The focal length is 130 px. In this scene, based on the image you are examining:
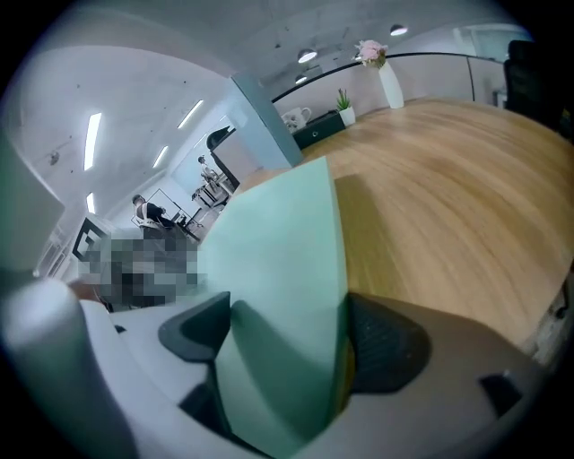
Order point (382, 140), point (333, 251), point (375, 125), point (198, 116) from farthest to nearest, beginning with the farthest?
point (198, 116), point (375, 125), point (382, 140), point (333, 251)

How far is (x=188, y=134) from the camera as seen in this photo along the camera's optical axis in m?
4.01

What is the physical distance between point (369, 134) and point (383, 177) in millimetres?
244

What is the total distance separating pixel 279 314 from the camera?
0.07m

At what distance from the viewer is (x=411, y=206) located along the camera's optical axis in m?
0.12

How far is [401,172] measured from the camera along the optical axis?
0.15 m

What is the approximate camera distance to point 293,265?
0.299ft

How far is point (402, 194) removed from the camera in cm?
13.4

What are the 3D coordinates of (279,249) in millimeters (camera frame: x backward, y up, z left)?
(-103, -18, 6)

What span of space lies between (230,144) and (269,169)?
305 mm

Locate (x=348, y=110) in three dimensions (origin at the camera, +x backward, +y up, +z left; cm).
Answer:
(-40.4, 45.2, -23.9)

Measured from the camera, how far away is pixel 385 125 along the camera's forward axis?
293 millimetres

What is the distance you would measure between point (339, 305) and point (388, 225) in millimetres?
108

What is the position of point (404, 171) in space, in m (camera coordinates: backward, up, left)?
(-0.153, 0.080, -0.171)

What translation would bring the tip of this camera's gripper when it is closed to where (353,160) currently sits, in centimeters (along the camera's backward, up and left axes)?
(-13.7, 18.7, -14.3)

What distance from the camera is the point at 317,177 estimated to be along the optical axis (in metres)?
0.14

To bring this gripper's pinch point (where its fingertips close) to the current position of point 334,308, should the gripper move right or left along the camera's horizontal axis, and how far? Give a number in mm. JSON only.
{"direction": "right", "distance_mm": 32}

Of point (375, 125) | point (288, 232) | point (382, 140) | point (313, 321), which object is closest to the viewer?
point (313, 321)

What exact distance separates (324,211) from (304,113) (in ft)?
1.90

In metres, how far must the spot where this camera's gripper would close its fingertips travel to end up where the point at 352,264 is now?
0.07

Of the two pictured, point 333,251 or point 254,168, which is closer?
point 333,251

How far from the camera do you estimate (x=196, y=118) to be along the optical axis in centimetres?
365.6

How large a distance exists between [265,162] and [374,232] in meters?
0.52

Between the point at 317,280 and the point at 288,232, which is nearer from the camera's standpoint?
the point at 317,280

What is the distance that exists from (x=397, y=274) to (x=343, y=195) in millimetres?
134

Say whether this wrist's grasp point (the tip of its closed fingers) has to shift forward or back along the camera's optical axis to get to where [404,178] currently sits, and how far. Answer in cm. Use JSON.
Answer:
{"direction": "forward", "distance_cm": 3.9}

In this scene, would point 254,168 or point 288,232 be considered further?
point 254,168
